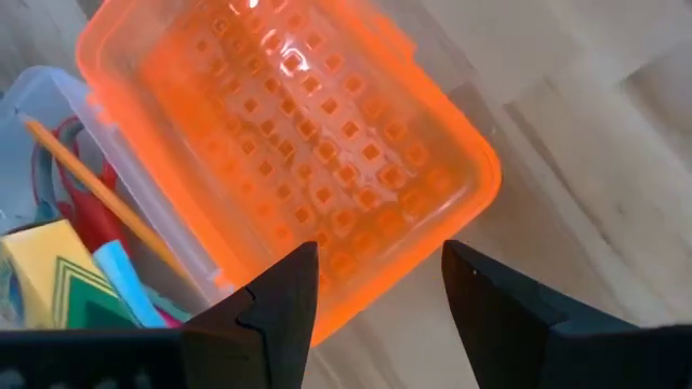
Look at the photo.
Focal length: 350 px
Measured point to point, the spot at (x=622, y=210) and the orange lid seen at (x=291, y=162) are 170 millimetres apart.
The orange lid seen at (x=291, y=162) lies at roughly 202 millimetres from the camera.
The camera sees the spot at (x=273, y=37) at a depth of 206 millimetres.
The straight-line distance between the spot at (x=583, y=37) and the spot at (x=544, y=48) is 18 millimetres.
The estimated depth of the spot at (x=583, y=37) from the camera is 171 millimetres.
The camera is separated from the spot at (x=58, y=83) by 195 millimetres.
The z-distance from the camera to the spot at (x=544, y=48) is 175 millimetres.
